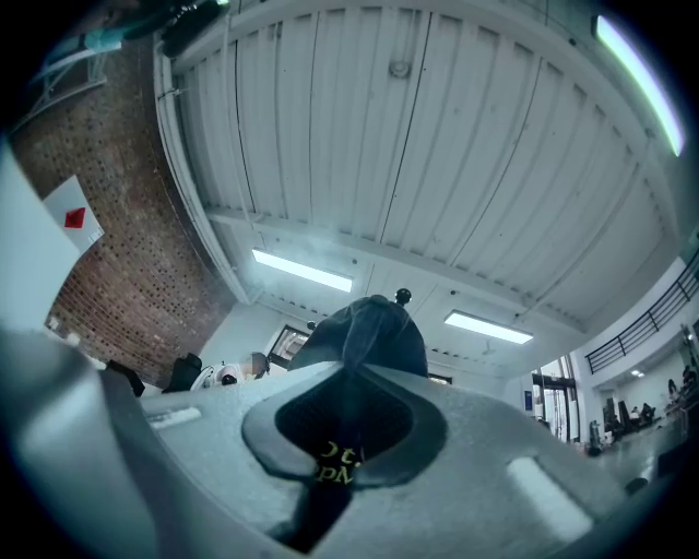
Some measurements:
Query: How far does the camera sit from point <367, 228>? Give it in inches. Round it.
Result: 59 in
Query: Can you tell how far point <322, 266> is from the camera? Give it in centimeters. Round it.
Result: 207 cm
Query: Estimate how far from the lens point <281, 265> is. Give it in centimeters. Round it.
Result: 170 cm
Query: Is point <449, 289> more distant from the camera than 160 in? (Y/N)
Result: N
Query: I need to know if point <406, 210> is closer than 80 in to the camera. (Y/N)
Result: Y
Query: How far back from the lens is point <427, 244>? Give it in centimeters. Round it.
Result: 141 cm
